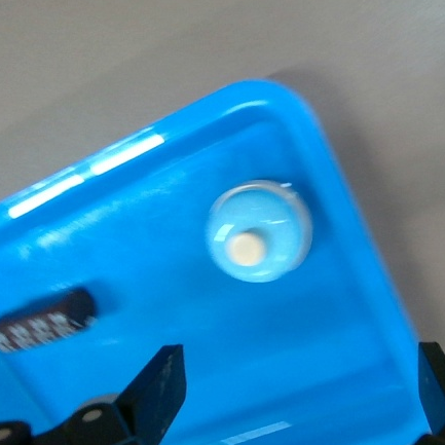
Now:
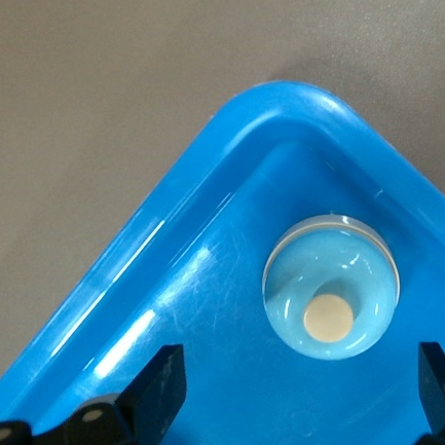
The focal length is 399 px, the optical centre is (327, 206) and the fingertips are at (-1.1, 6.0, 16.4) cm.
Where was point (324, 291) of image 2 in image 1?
[253, 232]
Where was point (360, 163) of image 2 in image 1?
[307, 159]
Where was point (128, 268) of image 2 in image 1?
[116, 167]
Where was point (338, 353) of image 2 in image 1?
[244, 275]
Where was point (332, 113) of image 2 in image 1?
[304, 119]
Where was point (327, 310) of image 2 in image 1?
[249, 245]
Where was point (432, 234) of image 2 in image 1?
[338, 226]
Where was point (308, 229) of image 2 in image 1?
[259, 187]
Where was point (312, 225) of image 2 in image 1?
[263, 186]
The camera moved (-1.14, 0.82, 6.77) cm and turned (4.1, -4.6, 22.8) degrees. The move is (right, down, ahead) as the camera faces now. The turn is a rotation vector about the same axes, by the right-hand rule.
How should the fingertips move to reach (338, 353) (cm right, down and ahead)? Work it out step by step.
In image 1: (244, 275)
Lens distortion: small
Corrected for the turn = (244, 275) rotated by (-4.1, 4.6, -22.8) degrees = (314, 324)
Parallax in y = 324 - 353 = -29 px
Pixels from centre = 324 - 206 = 118 px
Depth = (focal length * move down - pixels from centre * move ahead) / parallax = (399 * 0.82 - 118 * 6.77) / (-29) = (327.18 - 798.86) / (-29) = -471.68 / (-29) = 16.3 cm
Right of the camera = (x - centre x) * depth / focal length = (338 - 327) * 16.3 / 399 = 0.4 cm
Down from the camera = (y - centre y) * depth / focal length = (353 - 206) * 16.3 / 399 = 6.0 cm
From the fingertips = (right, down, depth) - fingertips = (0.4, 6.0, 16.3) - (-1.1, 6.0, 16.4) = (1.5, 0.0, -0.1) cm
Between the fingers? yes
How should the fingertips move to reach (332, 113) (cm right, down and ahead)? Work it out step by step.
In image 1: (304, 119)
Lens distortion: small
Corrected for the turn = (304, 119) rotated by (-4.1, 4.6, -22.8) degrees = (309, 157)
Parallax in y = 157 - 113 = 44 px
Pixels from centre = 157 - 206 = -49 px
Depth = (focal length * move down - pixels from centre * move ahead) / parallax = (399 * 0.82 - (-49) * 6.77) / 44 = (327.18 - (-331.73)) / 44 = 658.91 / 44 = 15.0 cm
Right of the camera = (x - centre x) * depth / focal length = (332 - 327) * 15.0 / 399 = 0.2 cm
Down from the camera = (y - centre y) * depth / focal length = (113 - 206) * 15.0 / 399 = -3.5 cm
From the fingertips = (right, down, depth) - fingertips = (0.2, -3.5, 15.0) - (-1.1, 6.0, 16.4) = (1.3, -9.5, -1.4) cm
Between the fingers? no
